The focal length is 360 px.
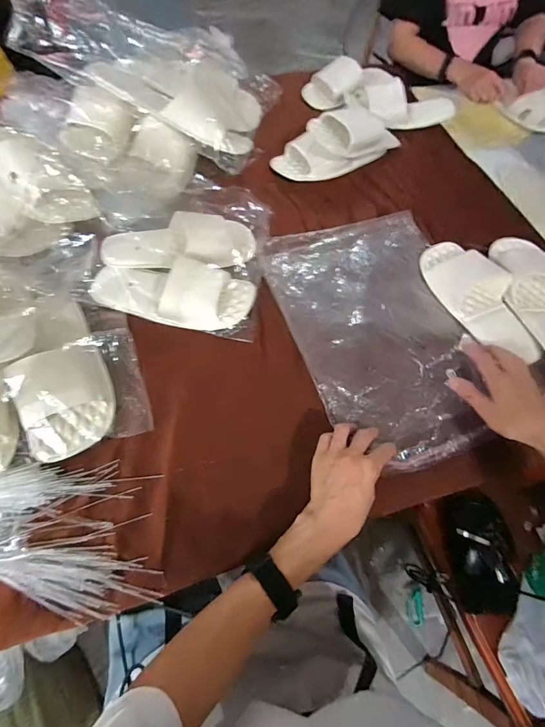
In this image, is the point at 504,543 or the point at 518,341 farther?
the point at 504,543

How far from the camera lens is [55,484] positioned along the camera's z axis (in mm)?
413

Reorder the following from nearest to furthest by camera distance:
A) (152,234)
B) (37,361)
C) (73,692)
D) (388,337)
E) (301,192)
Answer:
(37,361) → (388,337) → (152,234) → (301,192) → (73,692)

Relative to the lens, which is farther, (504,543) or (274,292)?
(504,543)

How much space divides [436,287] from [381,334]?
144mm

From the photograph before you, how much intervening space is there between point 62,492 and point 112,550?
8.8 centimetres

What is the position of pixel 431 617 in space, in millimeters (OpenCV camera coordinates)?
(453, 724, 1031)

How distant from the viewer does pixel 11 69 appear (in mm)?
1044

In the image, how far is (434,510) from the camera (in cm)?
73.7

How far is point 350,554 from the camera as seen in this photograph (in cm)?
109.9

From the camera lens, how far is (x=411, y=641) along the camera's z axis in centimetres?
101.5

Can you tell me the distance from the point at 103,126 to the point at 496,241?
2.229 ft

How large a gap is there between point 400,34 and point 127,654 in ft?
5.780

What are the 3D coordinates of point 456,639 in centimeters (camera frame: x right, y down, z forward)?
(40.6, 60.8, 79.6)

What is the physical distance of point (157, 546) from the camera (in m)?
0.394

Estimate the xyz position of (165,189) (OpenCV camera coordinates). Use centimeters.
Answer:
(-17.9, -29.0, 60.4)

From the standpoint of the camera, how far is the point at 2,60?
103.2 cm

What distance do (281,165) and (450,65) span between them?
80.8 cm

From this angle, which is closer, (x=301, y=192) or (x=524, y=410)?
(x=524, y=410)

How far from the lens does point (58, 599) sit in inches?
14.37

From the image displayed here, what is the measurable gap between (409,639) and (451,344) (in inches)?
37.32

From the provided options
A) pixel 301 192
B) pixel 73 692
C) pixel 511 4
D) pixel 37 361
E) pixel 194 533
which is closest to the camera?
pixel 194 533

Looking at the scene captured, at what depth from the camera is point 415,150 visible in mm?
772
